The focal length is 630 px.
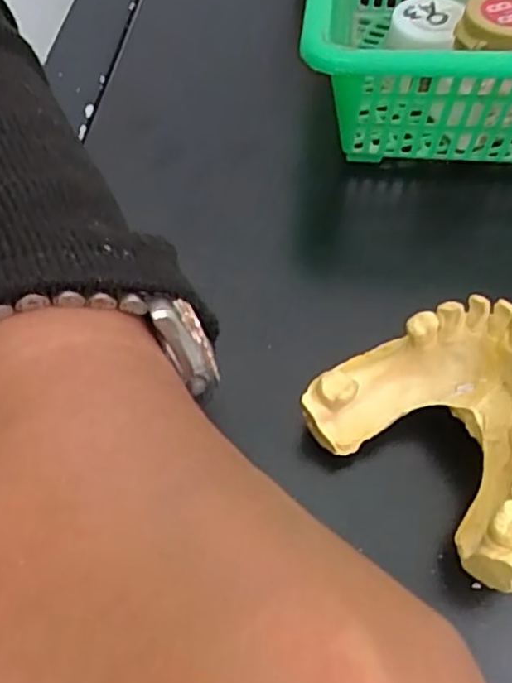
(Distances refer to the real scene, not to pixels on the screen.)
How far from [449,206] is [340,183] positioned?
0.05 metres

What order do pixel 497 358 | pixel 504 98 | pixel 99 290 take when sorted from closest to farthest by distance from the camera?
pixel 99 290
pixel 497 358
pixel 504 98

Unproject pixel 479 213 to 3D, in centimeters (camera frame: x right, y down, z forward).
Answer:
(9.2, -5.3, 26.3)

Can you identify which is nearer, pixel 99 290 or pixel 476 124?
pixel 99 290

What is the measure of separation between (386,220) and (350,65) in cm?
8.8

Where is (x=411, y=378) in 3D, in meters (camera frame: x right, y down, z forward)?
(0.045, 0.011, 0.185)

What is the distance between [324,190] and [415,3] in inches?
3.08

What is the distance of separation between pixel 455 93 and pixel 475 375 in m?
0.10

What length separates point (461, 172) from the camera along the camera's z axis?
9.84 inches

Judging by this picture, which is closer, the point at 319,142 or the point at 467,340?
the point at 467,340

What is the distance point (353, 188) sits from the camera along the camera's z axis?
0.861ft

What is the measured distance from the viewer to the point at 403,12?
9.80 inches

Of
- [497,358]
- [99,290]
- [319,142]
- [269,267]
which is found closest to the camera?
[99,290]

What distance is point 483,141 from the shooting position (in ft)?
0.78

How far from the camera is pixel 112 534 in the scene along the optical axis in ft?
0.24

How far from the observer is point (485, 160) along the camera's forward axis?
24.9cm

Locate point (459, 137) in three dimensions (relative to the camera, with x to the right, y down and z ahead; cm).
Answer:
(7.4, -7.5, 23.3)

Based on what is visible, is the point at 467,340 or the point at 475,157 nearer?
the point at 467,340

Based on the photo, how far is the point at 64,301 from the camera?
116mm

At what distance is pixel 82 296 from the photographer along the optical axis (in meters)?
0.12

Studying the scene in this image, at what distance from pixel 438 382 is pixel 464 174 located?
107mm

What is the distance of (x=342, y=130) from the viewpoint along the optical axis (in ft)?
0.77

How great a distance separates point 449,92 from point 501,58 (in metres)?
0.02
